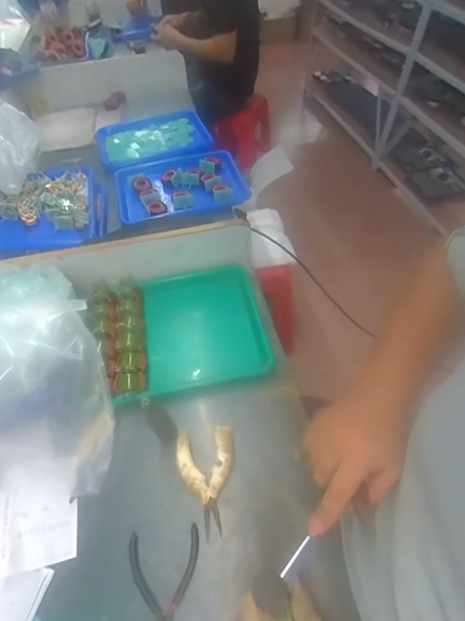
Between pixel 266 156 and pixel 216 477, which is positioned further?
pixel 266 156

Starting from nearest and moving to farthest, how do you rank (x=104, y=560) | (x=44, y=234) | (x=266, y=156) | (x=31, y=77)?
(x=104, y=560) < (x=44, y=234) < (x=31, y=77) < (x=266, y=156)

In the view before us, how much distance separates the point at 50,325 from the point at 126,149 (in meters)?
0.77

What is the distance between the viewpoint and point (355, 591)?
1.287 ft

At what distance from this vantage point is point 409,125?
2.12m

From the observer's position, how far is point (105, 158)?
95.2 centimetres

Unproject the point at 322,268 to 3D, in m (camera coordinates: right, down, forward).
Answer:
(0.528, -0.246, 1.924)

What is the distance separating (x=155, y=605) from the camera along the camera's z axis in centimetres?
39.5

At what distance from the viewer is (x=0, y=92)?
3.730 feet

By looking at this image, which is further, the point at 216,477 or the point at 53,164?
the point at 53,164

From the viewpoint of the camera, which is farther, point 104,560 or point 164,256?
point 164,256

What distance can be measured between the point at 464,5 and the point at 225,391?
7.110 ft

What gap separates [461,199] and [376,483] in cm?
207.7

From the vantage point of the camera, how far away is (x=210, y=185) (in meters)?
0.85

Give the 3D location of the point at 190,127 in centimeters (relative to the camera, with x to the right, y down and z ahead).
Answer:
(-13.9, -60.6, 108.3)

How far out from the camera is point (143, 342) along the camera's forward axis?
59.0cm

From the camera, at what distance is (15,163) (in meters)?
0.73

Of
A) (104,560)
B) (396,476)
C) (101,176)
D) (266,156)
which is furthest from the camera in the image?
(266,156)

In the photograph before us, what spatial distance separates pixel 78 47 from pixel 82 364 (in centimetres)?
132.3

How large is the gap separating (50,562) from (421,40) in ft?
8.00

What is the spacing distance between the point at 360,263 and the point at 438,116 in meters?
0.81

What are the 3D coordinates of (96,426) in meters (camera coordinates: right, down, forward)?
(-0.207, 0.177, 0.496)

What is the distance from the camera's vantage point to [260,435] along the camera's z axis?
0.51 meters
